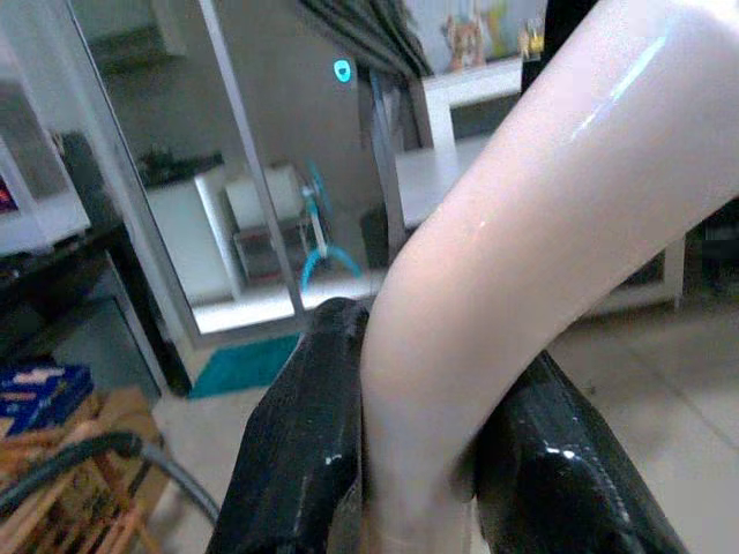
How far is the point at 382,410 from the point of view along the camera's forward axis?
6.4cm

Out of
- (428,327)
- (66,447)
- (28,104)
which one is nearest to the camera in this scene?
(428,327)

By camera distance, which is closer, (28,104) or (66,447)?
(66,447)

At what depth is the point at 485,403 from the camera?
6.2 centimetres

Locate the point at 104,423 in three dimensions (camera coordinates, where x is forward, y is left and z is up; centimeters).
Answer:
(104.4, 59.0, -33.9)

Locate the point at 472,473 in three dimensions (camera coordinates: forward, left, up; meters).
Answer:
(0.072, -0.016, -0.031)

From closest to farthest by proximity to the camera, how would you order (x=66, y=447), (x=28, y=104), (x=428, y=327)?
(x=428, y=327), (x=66, y=447), (x=28, y=104)

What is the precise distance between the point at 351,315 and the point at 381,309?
0.010 m

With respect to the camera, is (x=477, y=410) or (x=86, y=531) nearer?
(x=477, y=410)

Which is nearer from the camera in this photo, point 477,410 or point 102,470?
point 477,410

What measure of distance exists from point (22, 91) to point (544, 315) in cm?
137.1

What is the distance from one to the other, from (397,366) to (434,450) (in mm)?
14

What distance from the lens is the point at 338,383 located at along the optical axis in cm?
6.1

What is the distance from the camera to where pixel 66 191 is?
3.776ft

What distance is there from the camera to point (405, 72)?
1342 mm

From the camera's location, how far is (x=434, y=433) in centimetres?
6.4

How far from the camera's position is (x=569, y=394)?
0.061 meters

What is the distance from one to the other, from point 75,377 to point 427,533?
1131 millimetres

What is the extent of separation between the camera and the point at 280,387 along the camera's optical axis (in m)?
0.064

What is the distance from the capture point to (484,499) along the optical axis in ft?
0.219

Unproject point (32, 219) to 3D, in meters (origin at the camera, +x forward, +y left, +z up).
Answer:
(1.059, 0.761, 0.119)

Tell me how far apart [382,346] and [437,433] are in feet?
0.046
